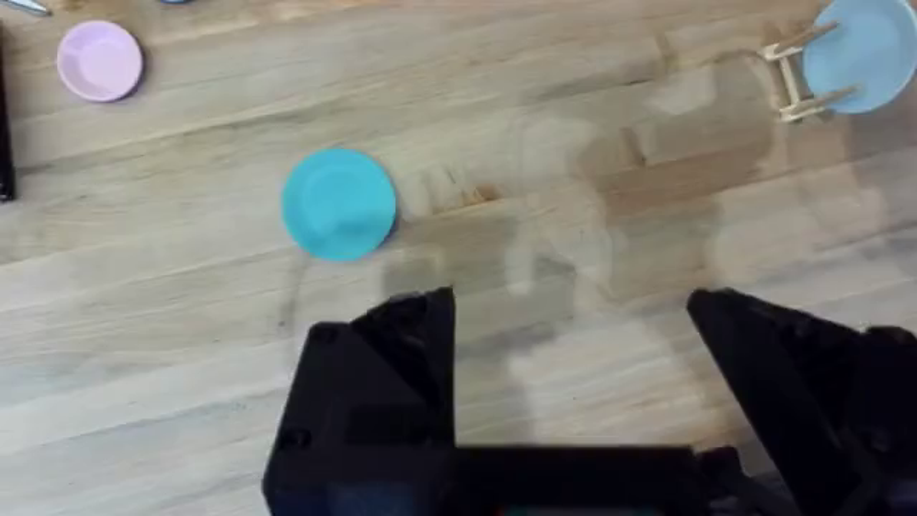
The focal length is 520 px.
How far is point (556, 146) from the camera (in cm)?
55.8
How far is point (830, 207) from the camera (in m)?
0.578
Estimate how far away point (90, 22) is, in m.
0.515
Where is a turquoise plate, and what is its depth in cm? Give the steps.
Position in the image: (340, 204)
Edges: (281, 204), (397, 204)
Apparent span = 397 - 281 = 116 px
Real span ≈ 11.9 cm
Distance from the camera = focal length · real span / apparent span = 520 · 11.9 / 116 = 53.3 cm
